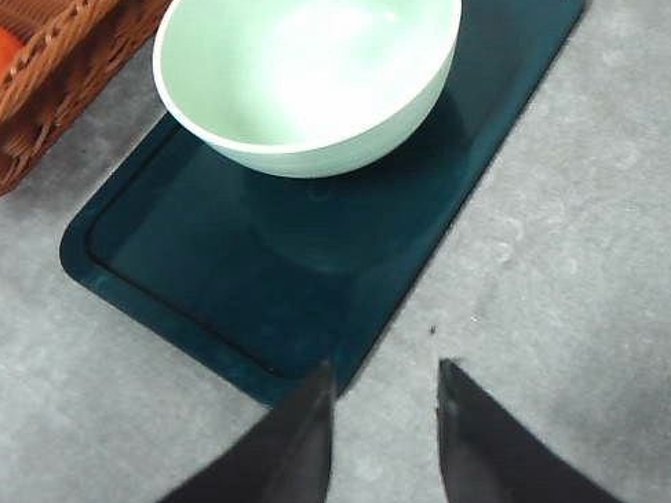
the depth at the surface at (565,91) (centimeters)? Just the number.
29.0

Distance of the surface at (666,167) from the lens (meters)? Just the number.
0.262

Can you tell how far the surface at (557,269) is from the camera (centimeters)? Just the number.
25.5

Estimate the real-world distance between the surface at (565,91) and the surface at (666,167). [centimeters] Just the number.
6.0

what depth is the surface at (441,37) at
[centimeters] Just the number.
26.3

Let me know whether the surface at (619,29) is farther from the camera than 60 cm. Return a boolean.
false

